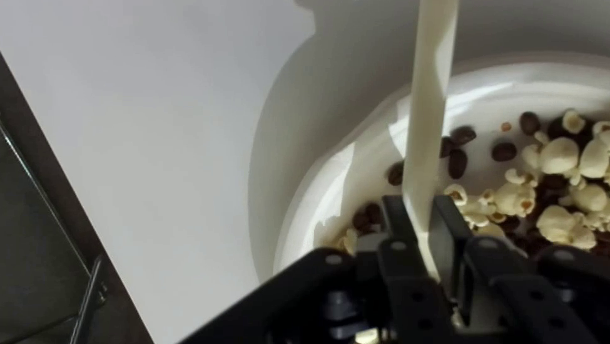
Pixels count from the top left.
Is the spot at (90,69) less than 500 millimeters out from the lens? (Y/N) Y.
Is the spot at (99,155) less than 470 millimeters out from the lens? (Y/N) Y.
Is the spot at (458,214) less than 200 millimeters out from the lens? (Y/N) Y.
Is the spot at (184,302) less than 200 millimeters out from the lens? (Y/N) N.
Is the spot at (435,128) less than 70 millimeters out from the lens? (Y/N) N.
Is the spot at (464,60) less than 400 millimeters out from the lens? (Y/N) Y.
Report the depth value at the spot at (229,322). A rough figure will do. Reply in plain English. 99 millimeters, roughly.
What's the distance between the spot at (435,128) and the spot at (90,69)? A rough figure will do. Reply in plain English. roughly 193 millimeters
